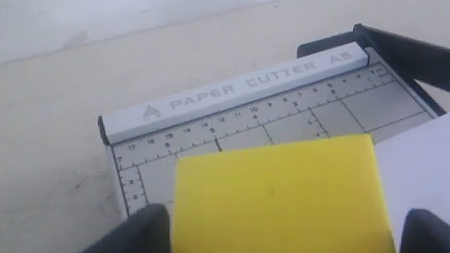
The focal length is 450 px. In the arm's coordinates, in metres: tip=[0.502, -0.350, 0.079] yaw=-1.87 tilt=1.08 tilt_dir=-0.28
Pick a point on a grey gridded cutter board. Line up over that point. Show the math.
Grey gridded cutter board: pixel (368, 99)
Spot straight below the gripper: (287, 240)
Offset right in the image ~ 0.048 m
Offset up in the image ~ 0.137 m
Image right, in the arm's axes = (cos(yaw), sin(yaw)) = (cos(-1.87), sin(-1.87)) = (-0.295, -0.956)
Image up, in the arm's axes = (-sin(yaw), cos(yaw)) = (0.956, -0.295)
Move = offset right * image right + offset up * image up = 0.048 * (-0.295, -0.956) + 0.137 * (0.956, -0.295) = (0.117, -0.086) m
New position = tip + move = (0.502, -0.350) + (0.117, -0.086) = (0.619, -0.436) m
Length of the move = sqrt(0.117**2 + (-0.086)**2) = 0.145 m
Already lined up (within 0.02 m)? 0.145 >= 0.02, so no
